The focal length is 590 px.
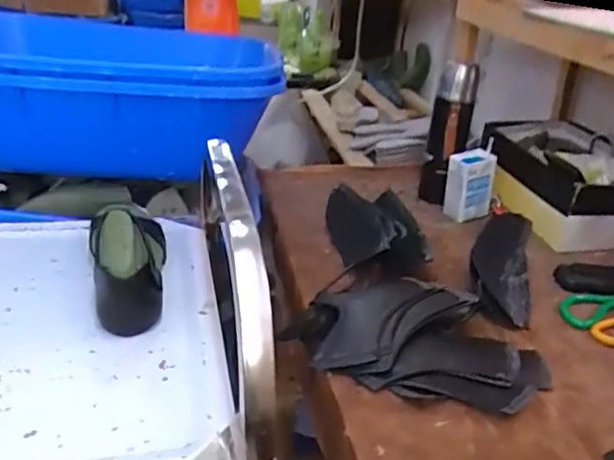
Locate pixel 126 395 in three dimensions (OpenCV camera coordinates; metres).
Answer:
(-0.158, 0.146, 0.515)

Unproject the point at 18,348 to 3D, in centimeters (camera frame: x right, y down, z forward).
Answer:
(-27.5, 11.3, 55.7)

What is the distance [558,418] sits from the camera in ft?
1.873

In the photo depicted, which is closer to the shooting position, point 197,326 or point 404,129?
point 197,326

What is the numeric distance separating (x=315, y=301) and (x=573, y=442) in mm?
307

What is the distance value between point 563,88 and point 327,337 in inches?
30.65

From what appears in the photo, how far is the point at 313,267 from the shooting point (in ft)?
2.544

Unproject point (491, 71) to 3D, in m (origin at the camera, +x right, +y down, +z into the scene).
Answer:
(0.431, -0.370, 1.366)

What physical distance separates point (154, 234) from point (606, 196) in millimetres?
632

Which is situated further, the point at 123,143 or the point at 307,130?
the point at 307,130

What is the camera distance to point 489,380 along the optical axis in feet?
1.953

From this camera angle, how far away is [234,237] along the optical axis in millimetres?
492

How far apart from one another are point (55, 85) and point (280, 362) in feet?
1.725

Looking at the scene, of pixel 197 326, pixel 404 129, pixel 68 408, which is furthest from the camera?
pixel 404 129

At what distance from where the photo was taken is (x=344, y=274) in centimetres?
75.2

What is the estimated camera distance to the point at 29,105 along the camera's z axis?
2.684ft

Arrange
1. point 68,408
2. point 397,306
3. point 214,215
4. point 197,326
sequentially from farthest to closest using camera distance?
point 214,215
point 397,306
point 197,326
point 68,408

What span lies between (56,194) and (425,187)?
60.4 centimetres

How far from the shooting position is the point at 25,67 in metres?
0.764

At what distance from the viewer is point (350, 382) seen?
0.588 metres

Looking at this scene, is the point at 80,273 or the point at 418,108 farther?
the point at 418,108

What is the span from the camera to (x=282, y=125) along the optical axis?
1655mm

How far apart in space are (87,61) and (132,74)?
5.7 cm
